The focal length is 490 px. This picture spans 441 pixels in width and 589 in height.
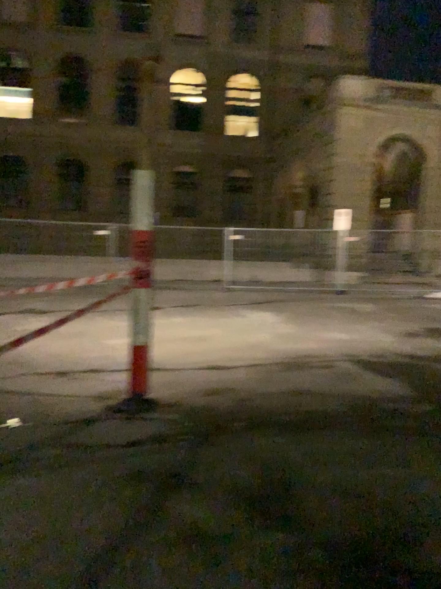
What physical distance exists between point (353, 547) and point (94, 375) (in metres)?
3.33

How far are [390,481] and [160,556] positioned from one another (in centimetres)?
145

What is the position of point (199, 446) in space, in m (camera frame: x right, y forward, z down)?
(-0.13, 3.33, 1.08)

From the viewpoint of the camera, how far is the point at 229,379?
16.3 feet

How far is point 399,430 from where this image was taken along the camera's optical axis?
145 inches

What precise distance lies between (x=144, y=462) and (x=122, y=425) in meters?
0.68

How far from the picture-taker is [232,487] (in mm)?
2768

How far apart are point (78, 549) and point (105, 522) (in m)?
0.23

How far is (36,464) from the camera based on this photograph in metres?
3.02

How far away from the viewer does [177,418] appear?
388cm

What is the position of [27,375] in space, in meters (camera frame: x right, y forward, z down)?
(-1.89, 4.83, 0.86)

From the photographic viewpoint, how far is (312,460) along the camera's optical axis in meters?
3.13

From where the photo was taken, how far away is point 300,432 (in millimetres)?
3607

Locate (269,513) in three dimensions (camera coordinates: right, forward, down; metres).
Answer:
(0.25, 2.51, 1.15)

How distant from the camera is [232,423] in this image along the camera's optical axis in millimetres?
3795

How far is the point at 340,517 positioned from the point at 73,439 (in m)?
1.88

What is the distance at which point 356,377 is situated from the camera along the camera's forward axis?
16.3ft
